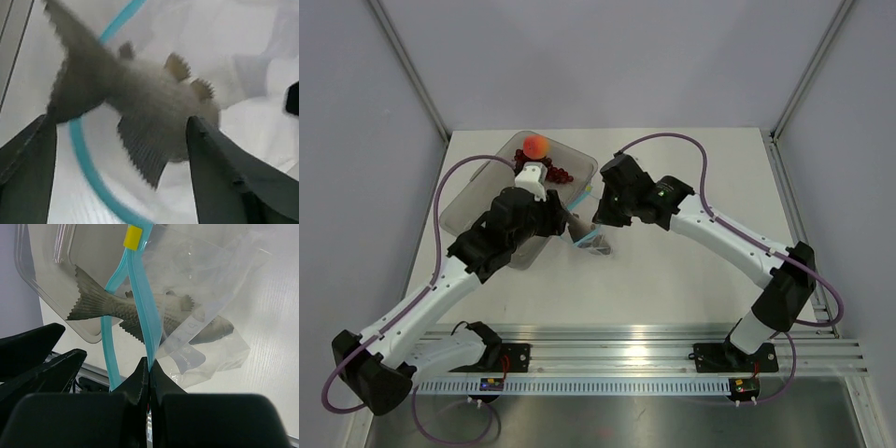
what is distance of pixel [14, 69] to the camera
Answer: 14.1 in
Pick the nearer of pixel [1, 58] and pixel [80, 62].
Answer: pixel [80, 62]
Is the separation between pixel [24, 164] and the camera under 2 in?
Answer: no
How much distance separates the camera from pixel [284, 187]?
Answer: 3.5 in
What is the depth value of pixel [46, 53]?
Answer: 14.5 in
